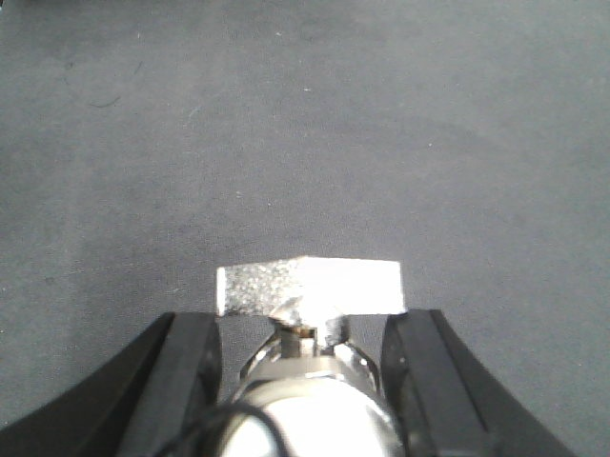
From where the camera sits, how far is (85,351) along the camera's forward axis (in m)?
0.442

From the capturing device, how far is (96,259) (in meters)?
0.494

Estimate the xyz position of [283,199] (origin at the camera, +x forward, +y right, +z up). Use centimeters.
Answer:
(52.9, -1.2, 1.0)

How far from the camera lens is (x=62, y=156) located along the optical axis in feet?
1.876

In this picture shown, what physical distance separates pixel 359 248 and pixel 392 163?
4.76 inches

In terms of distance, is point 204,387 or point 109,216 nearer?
point 204,387

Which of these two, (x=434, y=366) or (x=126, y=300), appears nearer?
(x=434, y=366)

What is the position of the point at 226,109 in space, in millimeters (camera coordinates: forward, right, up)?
(607, -87, 127)

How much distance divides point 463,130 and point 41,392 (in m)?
0.527

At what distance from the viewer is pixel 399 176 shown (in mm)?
543

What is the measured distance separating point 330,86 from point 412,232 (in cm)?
23.8

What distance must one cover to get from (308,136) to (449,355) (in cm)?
49.8

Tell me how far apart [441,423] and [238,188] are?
1.554ft

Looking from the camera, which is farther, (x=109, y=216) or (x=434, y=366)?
(x=109, y=216)

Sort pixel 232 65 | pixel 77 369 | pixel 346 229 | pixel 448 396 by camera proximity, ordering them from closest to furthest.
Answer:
pixel 448 396
pixel 77 369
pixel 346 229
pixel 232 65

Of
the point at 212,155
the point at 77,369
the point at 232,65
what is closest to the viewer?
the point at 77,369

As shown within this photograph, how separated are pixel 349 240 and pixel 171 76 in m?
0.340

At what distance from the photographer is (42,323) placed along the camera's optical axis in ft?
1.503

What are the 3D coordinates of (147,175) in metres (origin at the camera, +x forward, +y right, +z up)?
(0.552, -0.171, 0.038)

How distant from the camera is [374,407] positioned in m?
0.086

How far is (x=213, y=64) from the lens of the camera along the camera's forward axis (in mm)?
653

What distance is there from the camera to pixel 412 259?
48.5 centimetres

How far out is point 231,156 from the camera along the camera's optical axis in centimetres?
56.4
